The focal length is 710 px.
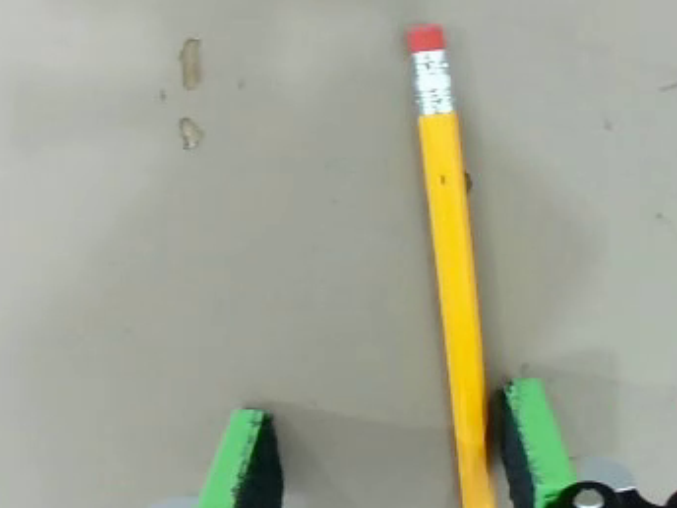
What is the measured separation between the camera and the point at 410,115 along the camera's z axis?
0.454 feet

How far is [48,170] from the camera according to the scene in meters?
0.141

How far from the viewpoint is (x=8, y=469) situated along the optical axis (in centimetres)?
15.9

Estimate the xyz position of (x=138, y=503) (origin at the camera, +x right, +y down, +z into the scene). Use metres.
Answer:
(-0.048, 0.060, 0.161)

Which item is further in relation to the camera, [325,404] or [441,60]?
[325,404]

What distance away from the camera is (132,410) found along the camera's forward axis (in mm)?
155

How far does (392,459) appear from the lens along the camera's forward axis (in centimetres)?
15.7

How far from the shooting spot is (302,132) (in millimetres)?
139

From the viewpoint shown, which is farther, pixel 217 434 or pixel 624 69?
pixel 217 434

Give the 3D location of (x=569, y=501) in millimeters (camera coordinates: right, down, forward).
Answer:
(36, 38, 102)

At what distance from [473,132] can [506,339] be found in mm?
45

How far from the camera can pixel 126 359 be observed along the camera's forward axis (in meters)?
0.151

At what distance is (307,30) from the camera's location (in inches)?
5.28

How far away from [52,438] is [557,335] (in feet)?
0.389

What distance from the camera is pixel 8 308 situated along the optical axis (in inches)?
5.85

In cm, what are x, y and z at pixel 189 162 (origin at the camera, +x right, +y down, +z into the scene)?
(-3.0, -1.8, 14.1)

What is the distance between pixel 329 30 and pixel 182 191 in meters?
0.044

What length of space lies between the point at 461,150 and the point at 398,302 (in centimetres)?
3.4

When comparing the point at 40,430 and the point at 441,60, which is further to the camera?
the point at 40,430

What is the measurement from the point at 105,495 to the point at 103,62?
0.101 metres

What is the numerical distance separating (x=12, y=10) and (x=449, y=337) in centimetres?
11.4
